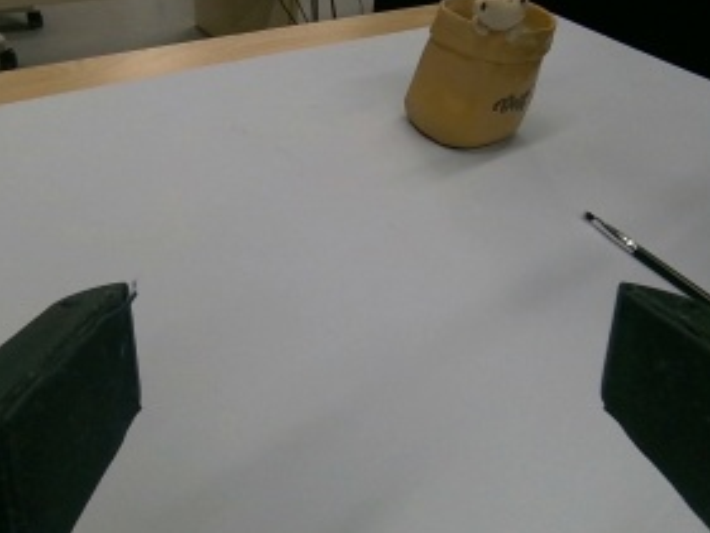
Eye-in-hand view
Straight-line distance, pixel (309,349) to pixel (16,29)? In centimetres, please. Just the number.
213.0
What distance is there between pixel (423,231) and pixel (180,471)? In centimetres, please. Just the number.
17.8
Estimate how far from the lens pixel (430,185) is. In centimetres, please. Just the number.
33.5
